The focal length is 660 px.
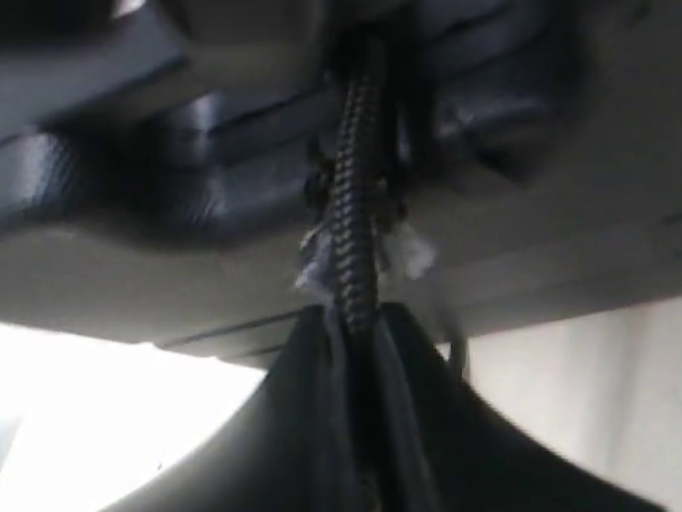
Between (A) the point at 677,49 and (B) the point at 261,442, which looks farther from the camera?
(A) the point at 677,49

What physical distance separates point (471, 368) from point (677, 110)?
7.15 inches

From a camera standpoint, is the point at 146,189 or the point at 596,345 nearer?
the point at 146,189

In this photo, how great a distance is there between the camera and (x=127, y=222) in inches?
6.69

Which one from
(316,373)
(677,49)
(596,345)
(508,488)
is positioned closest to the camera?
(508,488)

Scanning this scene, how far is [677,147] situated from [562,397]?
148 mm

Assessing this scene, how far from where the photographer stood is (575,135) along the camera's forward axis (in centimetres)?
14.7

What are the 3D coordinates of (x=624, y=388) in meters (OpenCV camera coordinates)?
(0.112, 0.052, 0.266)

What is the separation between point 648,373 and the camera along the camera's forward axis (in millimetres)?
262

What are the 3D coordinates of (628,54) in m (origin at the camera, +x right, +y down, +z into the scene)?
(0.054, -0.038, 0.122)

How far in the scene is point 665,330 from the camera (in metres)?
0.26

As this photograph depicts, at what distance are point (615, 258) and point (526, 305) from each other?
0.162 ft

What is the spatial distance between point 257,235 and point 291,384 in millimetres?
87

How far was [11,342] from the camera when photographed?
0.44 metres

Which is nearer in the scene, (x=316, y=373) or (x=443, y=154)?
(x=316, y=373)

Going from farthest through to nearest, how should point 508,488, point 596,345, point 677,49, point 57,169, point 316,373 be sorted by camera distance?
1. point 596,345
2. point 57,169
3. point 677,49
4. point 316,373
5. point 508,488

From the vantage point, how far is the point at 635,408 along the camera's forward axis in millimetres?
261

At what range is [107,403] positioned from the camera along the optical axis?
42.0 centimetres

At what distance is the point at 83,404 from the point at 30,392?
0.170ft

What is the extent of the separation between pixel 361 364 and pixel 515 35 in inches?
2.91

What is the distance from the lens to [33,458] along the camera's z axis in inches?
17.29

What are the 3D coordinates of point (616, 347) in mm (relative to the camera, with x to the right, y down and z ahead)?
(112, 37, 272)

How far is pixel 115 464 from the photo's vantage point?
398 mm
